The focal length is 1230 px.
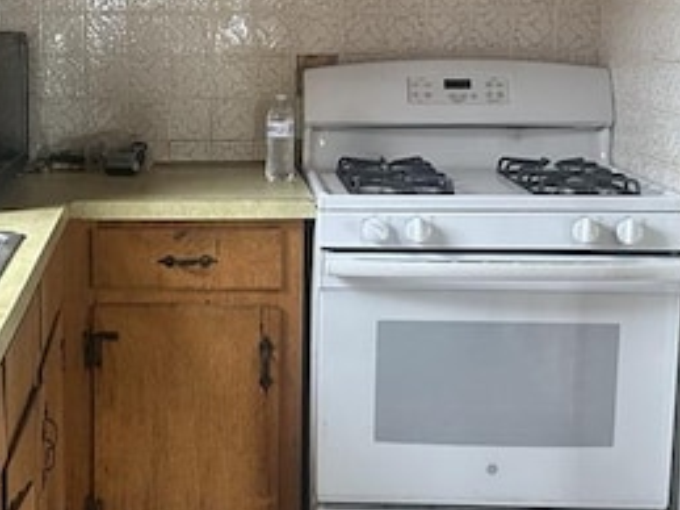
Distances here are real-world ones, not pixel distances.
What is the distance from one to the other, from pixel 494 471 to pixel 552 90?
0.97 metres

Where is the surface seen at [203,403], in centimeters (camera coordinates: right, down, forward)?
(-30, 33, 270)

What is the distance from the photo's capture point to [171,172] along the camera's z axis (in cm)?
298

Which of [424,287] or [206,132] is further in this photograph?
[206,132]

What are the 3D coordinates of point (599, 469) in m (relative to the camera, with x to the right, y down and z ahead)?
(0.54, 0.45, 2.74)

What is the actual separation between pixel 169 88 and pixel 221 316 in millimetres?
720

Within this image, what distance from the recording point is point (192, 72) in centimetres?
309

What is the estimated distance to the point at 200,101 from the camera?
310cm

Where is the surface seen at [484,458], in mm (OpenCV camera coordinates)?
(302, 433, 2713)

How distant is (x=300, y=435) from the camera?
2762 millimetres

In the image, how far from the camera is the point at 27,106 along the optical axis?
297cm

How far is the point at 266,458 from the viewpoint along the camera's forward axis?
9.01 ft

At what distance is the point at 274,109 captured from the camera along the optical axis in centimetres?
297

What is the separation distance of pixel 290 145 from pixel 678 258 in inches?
35.5

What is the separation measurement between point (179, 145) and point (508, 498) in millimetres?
1171

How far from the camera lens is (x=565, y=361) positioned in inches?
106

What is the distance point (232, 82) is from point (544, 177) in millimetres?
814

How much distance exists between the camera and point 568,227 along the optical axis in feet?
8.57

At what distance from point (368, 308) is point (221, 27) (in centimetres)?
89

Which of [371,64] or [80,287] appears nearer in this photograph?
[80,287]
